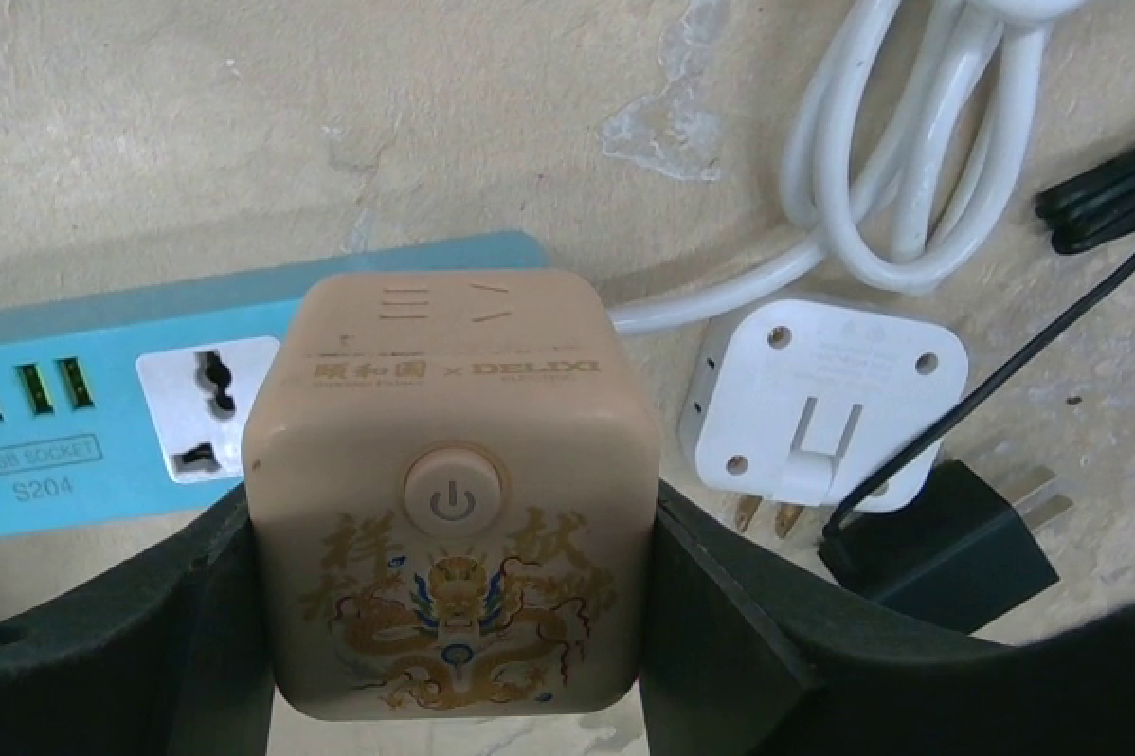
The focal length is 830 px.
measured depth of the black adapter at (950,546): 21.5 cm
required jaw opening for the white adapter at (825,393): 6.1 cm
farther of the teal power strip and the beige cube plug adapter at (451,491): The teal power strip
